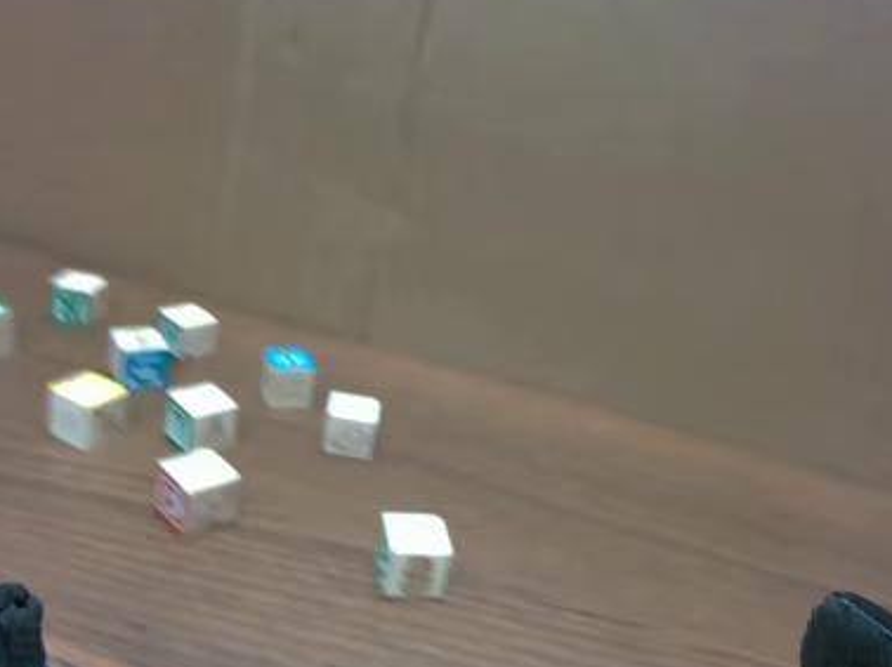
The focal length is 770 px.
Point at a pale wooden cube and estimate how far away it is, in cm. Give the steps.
Position in the image: (88, 399)
Edges: (48, 410), (128, 410)
Size in pixels = 128 - 48 = 80 px
Actual size ≈ 4.3 cm
Distance = focal length * actual size / size in pixels = 770 * 4.3 / 80 = 41.4 cm
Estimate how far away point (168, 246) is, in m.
0.680
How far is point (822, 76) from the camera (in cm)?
51.9
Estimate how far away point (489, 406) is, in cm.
59.6
